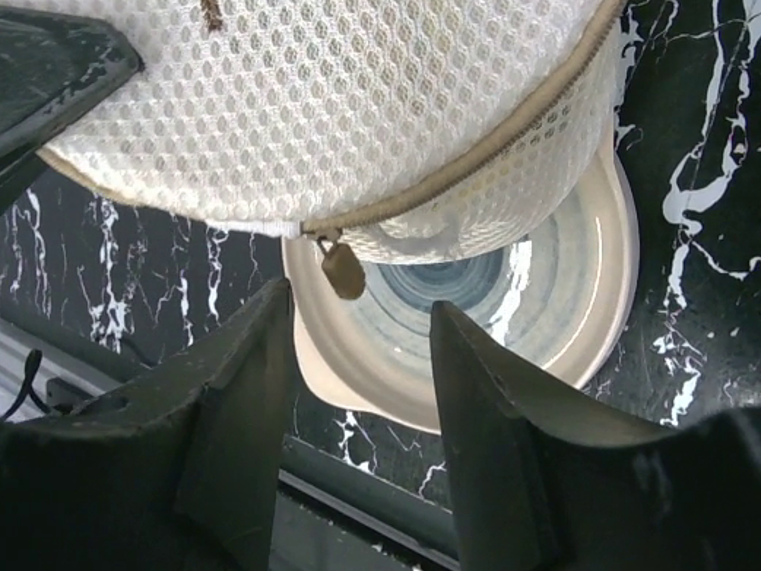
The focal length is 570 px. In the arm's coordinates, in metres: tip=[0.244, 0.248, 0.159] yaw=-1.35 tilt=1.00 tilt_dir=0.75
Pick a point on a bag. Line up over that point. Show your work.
Bag: at (327, 59)
Going straight down, the gripper lands at: (544, 268)
Offset right in the image ≈ 0.008 m (measured parallel to the ground, though from here the point appears left of the landing spot)
Offset up in the image ≈ 0.061 m
Image right, in the arm's axes = (cos(yaw), sin(yaw)) = (cos(-1.35), sin(-1.35)) = (0.219, -0.976)
Image up, in the arm's axes = (-sin(yaw), cos(yaw)) = (0.976, 0.219)
Move = offset right * image right + offset up * image up = 0.008 * (0.219, -0.976) + 0.061 * (0.976, 0.219) = (0.061, 0.006) m
Goal = tip + move = (0.244, 0.248) + (0.061, 0.006) = (0.305, 0.254) m
Length of the move = sqrt(0.061^2 + 0.006^2) = 0.061 m
Already lined up (within 0.02 m)? 0.061 >= 0.02, so no
